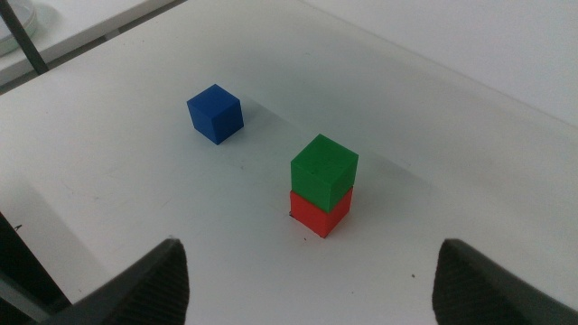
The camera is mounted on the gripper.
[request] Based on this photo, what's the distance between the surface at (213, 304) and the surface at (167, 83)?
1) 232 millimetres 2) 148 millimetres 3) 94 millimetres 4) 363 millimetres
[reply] 4)
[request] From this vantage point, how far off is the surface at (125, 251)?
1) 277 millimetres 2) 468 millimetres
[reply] 2)
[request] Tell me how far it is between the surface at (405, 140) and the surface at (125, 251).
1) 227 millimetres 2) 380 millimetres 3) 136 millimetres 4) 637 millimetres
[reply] 2)
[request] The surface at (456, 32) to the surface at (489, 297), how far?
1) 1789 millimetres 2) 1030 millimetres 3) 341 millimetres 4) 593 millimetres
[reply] 4)
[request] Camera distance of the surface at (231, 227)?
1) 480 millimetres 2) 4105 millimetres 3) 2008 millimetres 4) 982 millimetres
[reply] 1)
